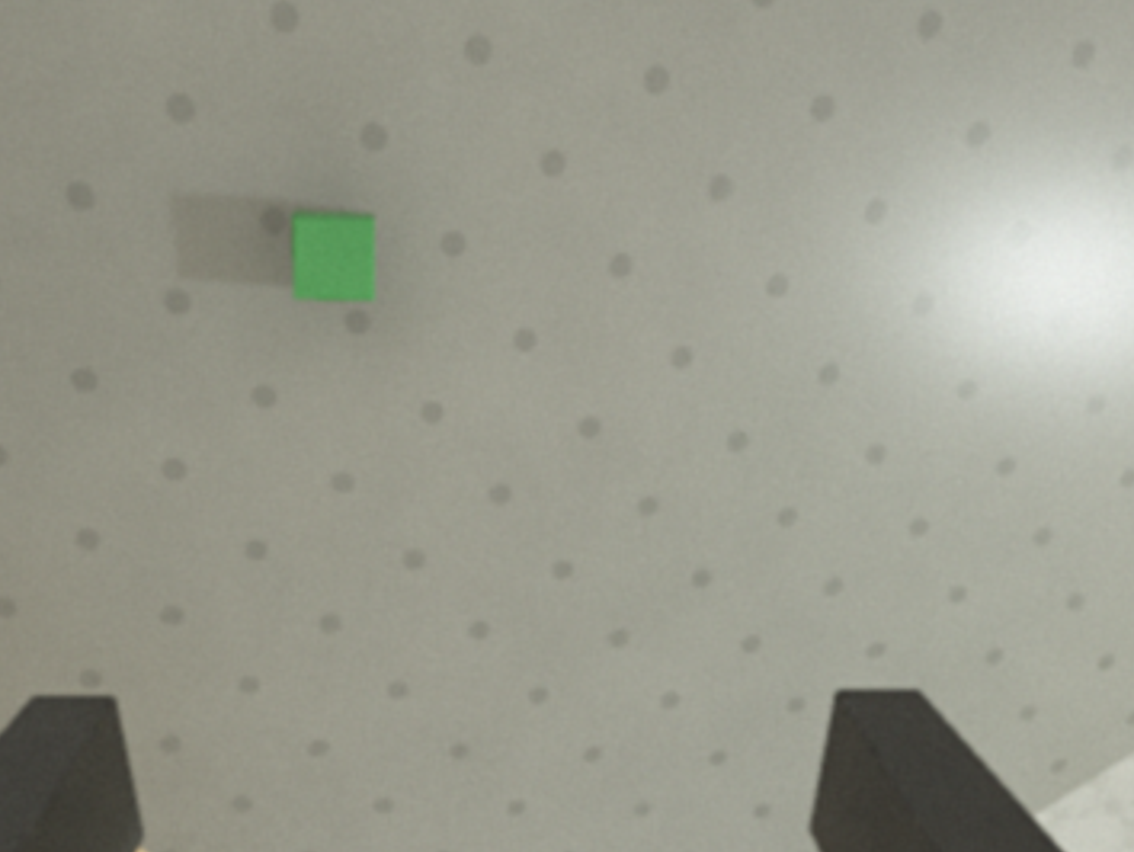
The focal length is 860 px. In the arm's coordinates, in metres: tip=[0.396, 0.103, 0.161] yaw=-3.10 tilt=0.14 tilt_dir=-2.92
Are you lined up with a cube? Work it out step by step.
Cube: at (334, 254)
Spot straight below the gripper: (393, 375)
Offset right in the picture ≈ -0.014 m
Offset up in the picture ≈ 0.038 m
Picture right, in the arm's axes = (cos(yaw), sin(yaw)) = (cos(-3.10), sin(-3.10)) = (-0.999, -0.042)
Picture up, in the arm's axes = (-sin(yaw), cos(yaw)) = (0.042, -0.999)
Move = offset right × picture right + offset up × picture up = -0.014 × (-0.999, -0.042) + 0.038 × (0.042, -0.999) = (0.016, -0.037) m
Goal = tip + move = (0.396, 0.103) + (0.016, -0.037) = (0.412, 0.066) m
Length of the move = √(0.016² + (-0.037)²) = 0.040 m
Lined up (within 0.02 m)? 0.040 ≥ 0.02, so no
